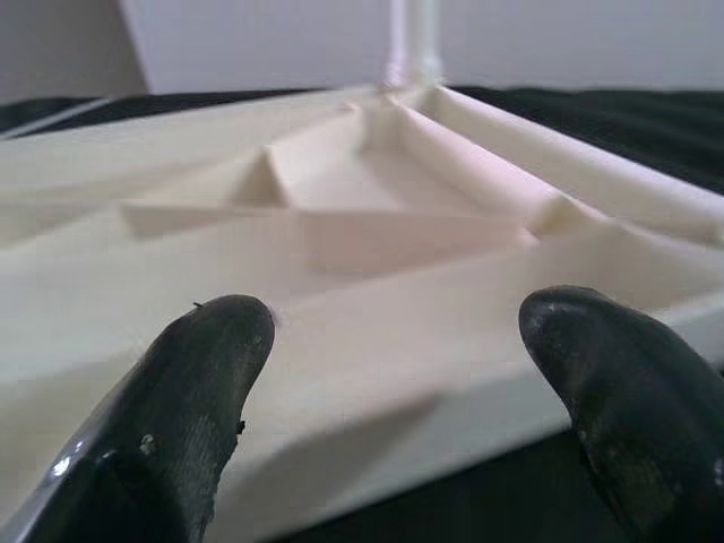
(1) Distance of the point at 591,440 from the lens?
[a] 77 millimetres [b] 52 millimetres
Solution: [a]
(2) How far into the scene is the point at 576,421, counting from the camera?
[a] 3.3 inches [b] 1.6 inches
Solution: [a]
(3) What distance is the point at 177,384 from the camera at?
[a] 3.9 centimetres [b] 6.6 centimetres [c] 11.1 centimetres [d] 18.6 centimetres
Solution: [b]
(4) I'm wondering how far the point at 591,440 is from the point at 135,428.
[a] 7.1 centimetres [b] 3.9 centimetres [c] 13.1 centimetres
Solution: [a]
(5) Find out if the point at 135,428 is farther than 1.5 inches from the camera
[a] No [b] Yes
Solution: [b]
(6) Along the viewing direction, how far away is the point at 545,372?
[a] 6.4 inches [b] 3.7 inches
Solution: [b]
